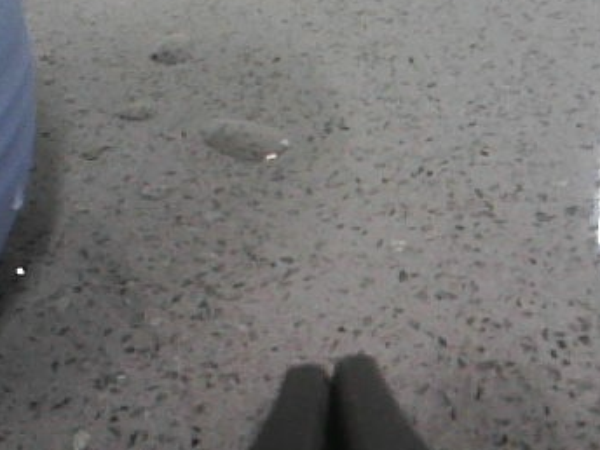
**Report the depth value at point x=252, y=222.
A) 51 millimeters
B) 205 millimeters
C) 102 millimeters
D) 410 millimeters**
B

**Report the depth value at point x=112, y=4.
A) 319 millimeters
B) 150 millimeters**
A

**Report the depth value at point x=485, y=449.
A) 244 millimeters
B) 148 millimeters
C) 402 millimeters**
B

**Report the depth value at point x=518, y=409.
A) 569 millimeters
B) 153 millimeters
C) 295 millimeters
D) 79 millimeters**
B

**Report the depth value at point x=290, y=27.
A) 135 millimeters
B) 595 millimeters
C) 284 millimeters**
C

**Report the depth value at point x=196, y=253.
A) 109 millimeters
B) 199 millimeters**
B

